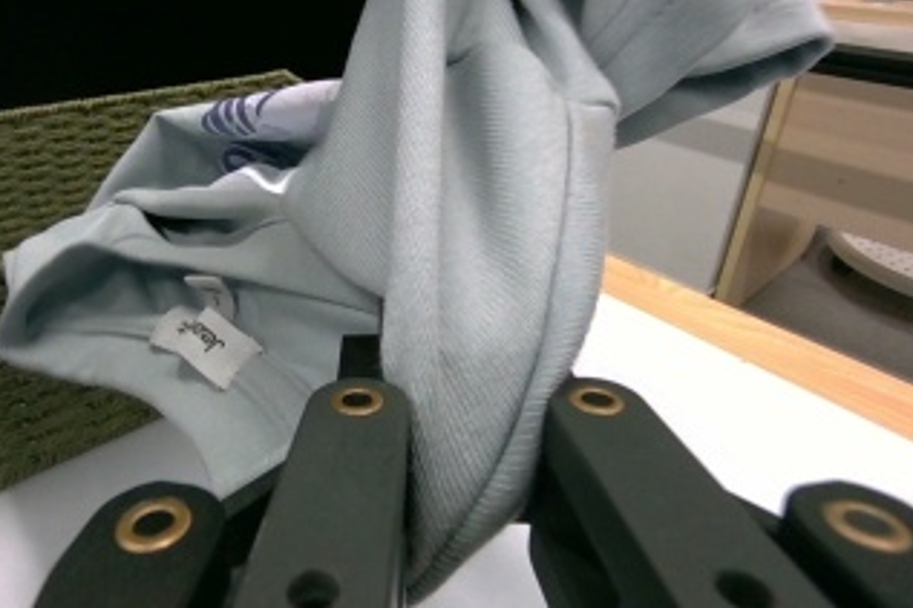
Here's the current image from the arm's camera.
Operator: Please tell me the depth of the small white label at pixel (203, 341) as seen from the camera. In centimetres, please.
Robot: 16.0 cm.
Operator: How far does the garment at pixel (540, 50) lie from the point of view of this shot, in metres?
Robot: 0.105 m.
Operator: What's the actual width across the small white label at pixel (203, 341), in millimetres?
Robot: 14 mm.
